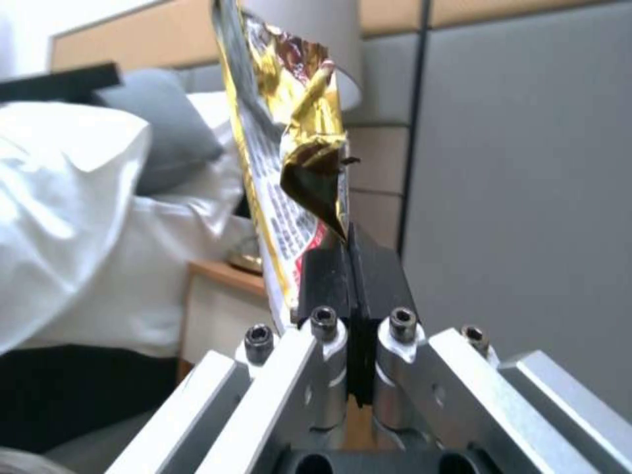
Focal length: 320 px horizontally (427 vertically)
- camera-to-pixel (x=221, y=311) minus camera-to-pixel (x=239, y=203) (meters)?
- Approximately -0.229 metres.
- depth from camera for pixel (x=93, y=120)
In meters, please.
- Approximately 0.461 metres.
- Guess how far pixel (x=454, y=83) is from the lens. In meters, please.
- Approximately 0.683 metres.
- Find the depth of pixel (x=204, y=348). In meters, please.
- Approximately 0.633 metres.
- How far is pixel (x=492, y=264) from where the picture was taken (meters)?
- Approximately 0.635 metres.
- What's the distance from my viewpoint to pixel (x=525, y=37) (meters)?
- Approximately 0.607 metres.
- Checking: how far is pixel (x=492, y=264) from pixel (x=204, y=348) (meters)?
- Approximately 0.587 metres.
